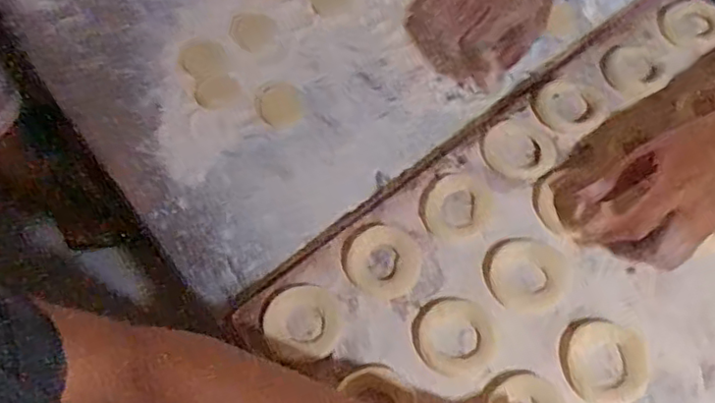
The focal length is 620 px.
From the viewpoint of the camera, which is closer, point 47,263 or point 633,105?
point 47,263

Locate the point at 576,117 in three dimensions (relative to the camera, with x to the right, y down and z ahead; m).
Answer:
(0.215, -0.083, 0.613)

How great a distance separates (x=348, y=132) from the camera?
0.628 metres

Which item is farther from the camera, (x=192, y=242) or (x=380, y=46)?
(x=380, y=46)

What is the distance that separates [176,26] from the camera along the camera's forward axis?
2.196 ft

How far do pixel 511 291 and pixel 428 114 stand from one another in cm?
20.5

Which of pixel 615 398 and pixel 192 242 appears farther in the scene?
pixel 192 242

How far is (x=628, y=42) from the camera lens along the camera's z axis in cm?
65.1

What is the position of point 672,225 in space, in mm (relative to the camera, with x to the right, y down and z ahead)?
(249, 19, 493)

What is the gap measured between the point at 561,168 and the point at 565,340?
161 millimetres

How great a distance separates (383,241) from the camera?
1.805 feet

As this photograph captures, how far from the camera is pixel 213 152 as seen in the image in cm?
60.6

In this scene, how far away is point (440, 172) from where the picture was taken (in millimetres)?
591

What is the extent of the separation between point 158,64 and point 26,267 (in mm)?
242

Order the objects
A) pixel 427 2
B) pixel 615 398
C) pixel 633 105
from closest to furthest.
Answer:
pixel 615 398
pixel 633 105
pixel 427 2

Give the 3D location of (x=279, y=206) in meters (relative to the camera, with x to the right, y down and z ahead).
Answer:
(-0.074, 0.005, 0.592)

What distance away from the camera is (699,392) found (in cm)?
50.2

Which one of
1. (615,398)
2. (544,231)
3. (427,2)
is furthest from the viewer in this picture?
(427,2)

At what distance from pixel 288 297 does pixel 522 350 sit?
0.202 meters

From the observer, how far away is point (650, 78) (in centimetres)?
63.3

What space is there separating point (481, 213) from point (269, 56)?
0.275 metres

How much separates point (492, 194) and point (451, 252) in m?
0.071

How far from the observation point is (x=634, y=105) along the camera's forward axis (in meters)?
0.621
